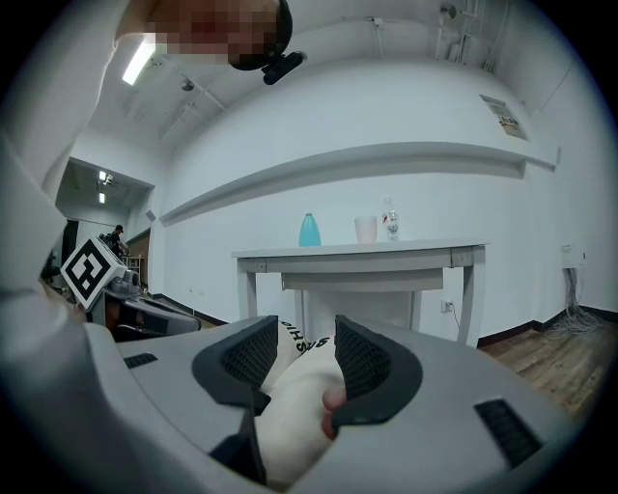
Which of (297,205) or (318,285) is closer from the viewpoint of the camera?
(318,285)

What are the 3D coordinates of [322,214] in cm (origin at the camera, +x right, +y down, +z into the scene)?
(11.1, -22.4, 107.0)

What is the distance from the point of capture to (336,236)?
1.015 metres

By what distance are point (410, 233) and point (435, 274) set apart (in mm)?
606

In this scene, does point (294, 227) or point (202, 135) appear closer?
point (294, 227)

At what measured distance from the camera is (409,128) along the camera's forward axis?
746 mm

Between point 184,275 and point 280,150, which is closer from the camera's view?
point 280,150

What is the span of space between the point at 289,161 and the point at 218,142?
126.8 centimetres

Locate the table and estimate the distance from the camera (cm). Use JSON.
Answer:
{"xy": [425, 254], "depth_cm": 31.8}

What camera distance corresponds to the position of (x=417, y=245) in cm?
30.3

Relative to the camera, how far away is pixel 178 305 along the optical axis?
1.705 m

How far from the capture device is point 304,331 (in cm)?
96.1

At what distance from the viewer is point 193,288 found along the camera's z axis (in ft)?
5.174

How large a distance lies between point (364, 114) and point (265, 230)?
1263mm

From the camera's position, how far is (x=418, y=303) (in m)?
0.683

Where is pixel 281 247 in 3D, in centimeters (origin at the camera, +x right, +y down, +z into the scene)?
(-20.5, 2.1, 116.2)

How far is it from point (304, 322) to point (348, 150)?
4.150ft

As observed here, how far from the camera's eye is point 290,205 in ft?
3.856
